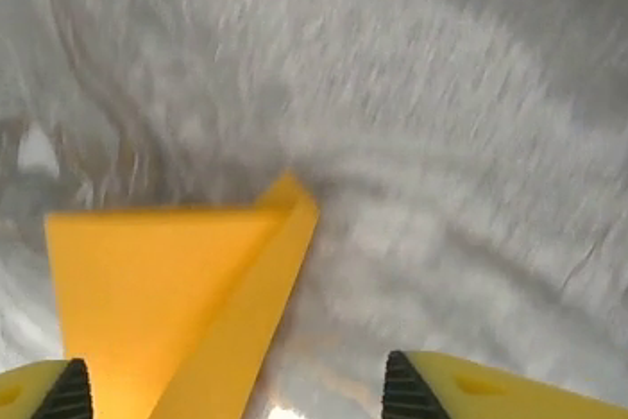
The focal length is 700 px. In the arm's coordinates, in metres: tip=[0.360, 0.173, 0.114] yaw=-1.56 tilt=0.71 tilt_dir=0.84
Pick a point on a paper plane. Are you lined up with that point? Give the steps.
Paper plane: at (169, 294)
Going straight down, the gripper lands at: (445, 264)
Gap right in the image ≈ -0.069 m
Gap up in the image ≈ -0.009 m
Image right, in the arm's axes = (cos(yaw), sin(yaw)) = (cos(-1.56), sin(-1.56)) = (0.011, -1.000)
Image up, in the arm's axes = (-sin(yaw), cos(yaw)) = (1.000, 0.011)
Move = gap right × image right + gap up × image up = -0.069 × (0.011, -1.000) + (-0.009) × (1.000, 0.011) = (-0.010, 0.069) m
Goal = tip + move = (0.360, 0.173) + (-0.010, 0.069) = (0.350, 0.242) m
Length of the move = √((-0.010)² + 0.069²) = 0.070 m
Lined up (within 0.02 m)? 0.070 ≥ 0.02, so no
